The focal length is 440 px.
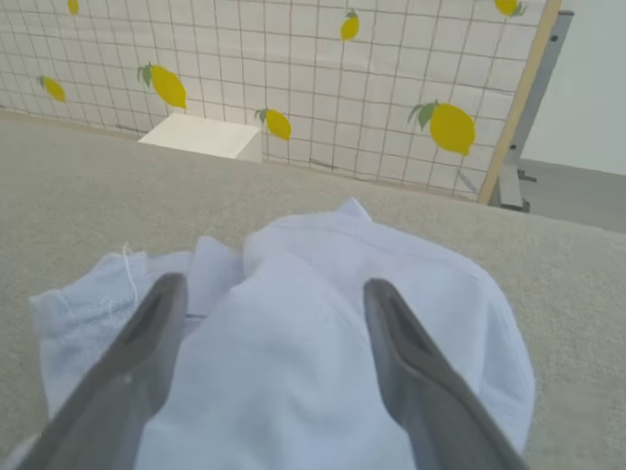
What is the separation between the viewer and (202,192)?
37.1 centimetres

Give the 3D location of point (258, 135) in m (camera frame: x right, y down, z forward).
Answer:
(-0.115, -0.212, 0.946)

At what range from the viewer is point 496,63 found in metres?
0.755

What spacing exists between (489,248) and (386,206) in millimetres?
83

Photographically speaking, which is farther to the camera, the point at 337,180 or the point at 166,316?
the point at 337,180

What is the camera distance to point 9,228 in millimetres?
313

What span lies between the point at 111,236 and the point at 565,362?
298mm

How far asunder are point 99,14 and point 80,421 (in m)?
1.041

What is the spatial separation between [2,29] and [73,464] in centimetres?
126.8

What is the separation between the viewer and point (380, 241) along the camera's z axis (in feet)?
0.806

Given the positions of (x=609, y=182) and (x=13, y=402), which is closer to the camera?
(x=13, y=402)

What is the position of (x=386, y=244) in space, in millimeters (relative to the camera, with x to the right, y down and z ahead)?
(39, 5, 244)

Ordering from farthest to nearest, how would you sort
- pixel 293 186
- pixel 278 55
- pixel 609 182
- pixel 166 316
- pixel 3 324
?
pixel 609 182 → pixel 278 55 → pixel 293 186 → pixel 3 324 → pixel 166 316

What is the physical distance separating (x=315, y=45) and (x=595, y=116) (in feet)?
1.885

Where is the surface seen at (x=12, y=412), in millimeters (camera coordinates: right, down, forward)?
(-152, 90, 204)

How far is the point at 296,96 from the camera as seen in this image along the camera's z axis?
0.882 m

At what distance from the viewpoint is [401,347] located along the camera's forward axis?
0.087 m

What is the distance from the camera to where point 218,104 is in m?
0.943

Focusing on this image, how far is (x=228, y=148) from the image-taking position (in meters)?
0.876

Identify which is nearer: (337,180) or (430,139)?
(337,180)

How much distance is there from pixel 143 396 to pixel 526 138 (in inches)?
41.77

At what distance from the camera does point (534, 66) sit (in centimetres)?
74.1

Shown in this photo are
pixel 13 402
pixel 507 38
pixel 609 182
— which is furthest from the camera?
pixel 609 182
